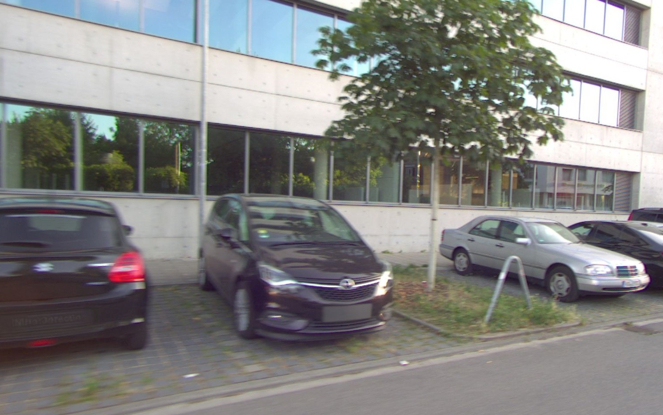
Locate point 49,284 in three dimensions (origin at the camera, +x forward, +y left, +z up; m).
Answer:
(3.85, 2.41, -0.64)

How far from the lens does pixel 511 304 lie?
20.7 ft

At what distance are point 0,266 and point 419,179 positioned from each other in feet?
133

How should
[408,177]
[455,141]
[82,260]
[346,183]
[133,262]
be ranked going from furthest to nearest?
1. [346,183]
2. [408,177]
3. [455,141]
4. [133,262]
5. [82,260]

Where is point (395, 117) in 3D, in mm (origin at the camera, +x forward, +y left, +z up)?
(6653, -997, 1331)

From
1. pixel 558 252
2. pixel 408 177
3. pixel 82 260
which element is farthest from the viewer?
pixel 408 177

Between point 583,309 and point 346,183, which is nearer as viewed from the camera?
point 583,309

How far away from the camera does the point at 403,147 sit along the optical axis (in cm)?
733

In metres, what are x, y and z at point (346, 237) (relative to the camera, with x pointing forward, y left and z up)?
(6.18, -0.22, -0.41)

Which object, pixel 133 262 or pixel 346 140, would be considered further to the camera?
pixel 346 140

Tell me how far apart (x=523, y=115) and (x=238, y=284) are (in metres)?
4.65

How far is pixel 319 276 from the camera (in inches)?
181

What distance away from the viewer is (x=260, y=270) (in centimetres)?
465

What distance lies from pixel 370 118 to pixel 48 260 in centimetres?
415

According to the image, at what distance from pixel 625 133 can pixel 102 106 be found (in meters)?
19.8

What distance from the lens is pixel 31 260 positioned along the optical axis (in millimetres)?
3773

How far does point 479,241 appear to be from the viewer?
9.43 metres

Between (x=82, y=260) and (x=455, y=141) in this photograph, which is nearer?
(x=82, y=260)

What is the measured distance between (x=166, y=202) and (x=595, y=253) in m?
9.14

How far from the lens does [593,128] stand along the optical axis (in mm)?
17421

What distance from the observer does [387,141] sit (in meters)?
7.19

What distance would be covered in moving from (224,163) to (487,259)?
10560 mm

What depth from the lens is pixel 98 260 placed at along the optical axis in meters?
4.05
